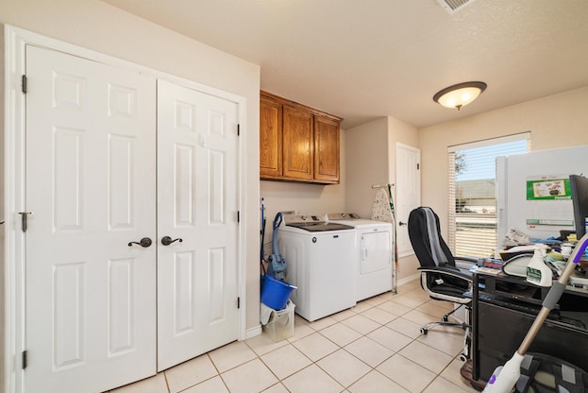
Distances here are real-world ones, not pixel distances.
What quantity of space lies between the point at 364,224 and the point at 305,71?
192 centimetres

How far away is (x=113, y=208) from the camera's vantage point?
147 centimetres

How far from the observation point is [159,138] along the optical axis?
1.63 meters

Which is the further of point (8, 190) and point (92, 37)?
point (92, 37)

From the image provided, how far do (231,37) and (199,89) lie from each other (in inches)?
19.0

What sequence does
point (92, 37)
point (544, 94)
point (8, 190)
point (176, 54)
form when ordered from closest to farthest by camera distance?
1. point (8, 190)
2. point (92, 37)
3. point (176, 54)
4. point (544, 94)

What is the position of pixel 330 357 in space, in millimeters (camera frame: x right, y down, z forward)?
(296, 1302, 1769)

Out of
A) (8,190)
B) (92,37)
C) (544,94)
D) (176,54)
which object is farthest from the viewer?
(544,94)

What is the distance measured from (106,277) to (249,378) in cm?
119

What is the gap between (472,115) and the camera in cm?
332

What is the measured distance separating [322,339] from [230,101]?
2.32m

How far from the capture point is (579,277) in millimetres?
1086

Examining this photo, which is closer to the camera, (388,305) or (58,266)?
(58,266)

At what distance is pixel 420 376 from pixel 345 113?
10.0 feet

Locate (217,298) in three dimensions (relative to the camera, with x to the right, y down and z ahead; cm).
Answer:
(-65, 86, 186)

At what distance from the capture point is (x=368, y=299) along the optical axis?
2914 mm

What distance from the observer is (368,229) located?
2.86 meters

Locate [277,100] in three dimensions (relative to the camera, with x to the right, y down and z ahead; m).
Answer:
(-0.20, -1.19, 2.76)

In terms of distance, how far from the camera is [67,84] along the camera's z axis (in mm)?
1352

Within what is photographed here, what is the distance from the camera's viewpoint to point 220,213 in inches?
75.4

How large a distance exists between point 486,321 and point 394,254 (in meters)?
1.87

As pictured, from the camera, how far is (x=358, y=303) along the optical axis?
2.79m
